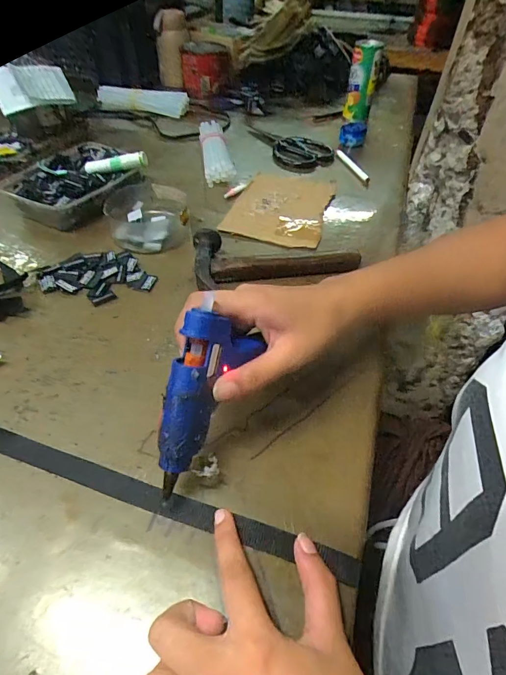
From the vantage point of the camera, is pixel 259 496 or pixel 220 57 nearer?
pixel 259 496

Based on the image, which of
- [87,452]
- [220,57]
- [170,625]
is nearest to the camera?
[170,625]

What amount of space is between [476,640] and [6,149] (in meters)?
0.771

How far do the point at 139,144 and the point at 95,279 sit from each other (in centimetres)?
45.5

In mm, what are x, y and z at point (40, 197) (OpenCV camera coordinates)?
(-268, -177, 495)

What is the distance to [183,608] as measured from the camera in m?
0.216

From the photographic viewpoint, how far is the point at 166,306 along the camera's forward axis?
0.401 meters

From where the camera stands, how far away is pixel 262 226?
0.509 metres

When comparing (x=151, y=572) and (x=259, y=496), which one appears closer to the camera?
(x=151, y=572)

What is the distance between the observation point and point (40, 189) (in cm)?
50.3

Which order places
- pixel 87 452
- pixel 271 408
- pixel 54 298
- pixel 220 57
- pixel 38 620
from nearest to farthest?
1. pixel 38 620
2. pixel 87 452
3. pixel 271 408
4. pixel 54 298
5. pixel 220 57

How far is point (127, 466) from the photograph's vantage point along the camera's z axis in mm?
284

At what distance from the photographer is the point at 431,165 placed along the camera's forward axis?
0.541m

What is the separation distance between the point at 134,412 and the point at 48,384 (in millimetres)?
81

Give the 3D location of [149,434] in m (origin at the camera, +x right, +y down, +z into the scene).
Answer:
(-0.080, 0.075, 0.303)

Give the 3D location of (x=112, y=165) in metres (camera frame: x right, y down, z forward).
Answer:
(-0.191, -0.234, 0.532)

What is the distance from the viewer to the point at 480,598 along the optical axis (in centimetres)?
17.0

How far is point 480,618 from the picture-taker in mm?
167

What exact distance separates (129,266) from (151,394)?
0.177 meters

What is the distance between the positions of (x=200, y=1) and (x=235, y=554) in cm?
169.5

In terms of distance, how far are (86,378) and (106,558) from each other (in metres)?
0.144

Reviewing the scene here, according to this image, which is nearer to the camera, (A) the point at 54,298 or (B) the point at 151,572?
(B) the point at 151,572

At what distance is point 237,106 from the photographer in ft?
2.731
